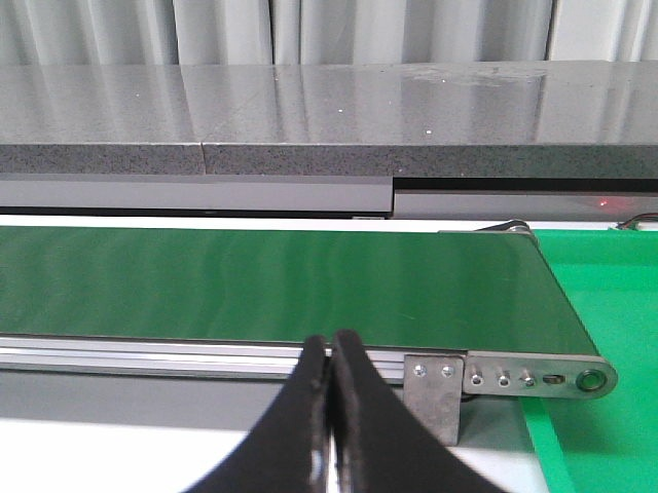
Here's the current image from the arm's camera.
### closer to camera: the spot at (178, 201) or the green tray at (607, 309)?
Going with the green tray at (607, 309).

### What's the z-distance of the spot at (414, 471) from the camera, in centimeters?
About 6.4 cm from the camera.

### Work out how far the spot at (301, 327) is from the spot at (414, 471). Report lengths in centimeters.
Approximately 25.8 cm.

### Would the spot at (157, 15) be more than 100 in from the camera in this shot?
No

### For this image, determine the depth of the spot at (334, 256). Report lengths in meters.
It's 0.396 m away.

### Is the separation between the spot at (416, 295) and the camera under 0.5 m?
Yes

